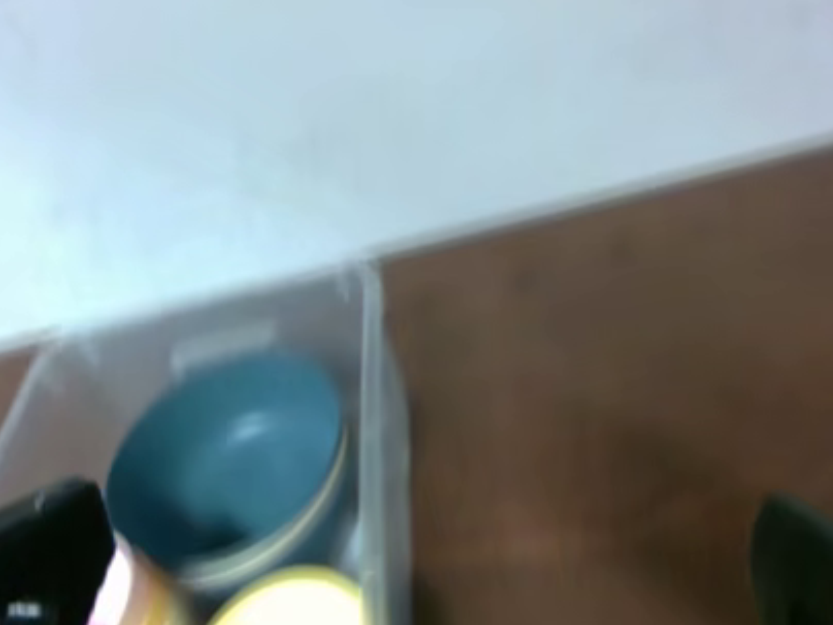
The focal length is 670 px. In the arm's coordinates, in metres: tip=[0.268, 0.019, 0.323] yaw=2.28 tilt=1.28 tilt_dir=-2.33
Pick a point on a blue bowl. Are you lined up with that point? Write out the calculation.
Blue bowl: pixel (225, 491)
Spot straight below the gripper: below the image
Offset right in the image ≈ -0.237 m
Offset up in the image ≈ 0.207 m
Image right, in the arm's axes = (cos(yaw), sin(yaw)) = (cos(2.28), sin(2.28)) = (-0.651, 0.759)
Image up, in the arm's axes = (-sin(yaw), cos(yaw)) = (-0.759, -0.651)
Move = offset right × image right + offset up × image up = -0.237 × (-0.651, 0.759) + 0.207 × (-0.759, -0.651) = (-0.003, -0.315) m
Goal = tip + move = (0.268, 0.019) + (-0.003, -0.315) = (0.265, -0.296) m
Distance to move = √((-0.003)² + (-0.315)²) = 0.315 m
Lined up (within 0.02 m)? 0.315 ≥ 0.02, so no
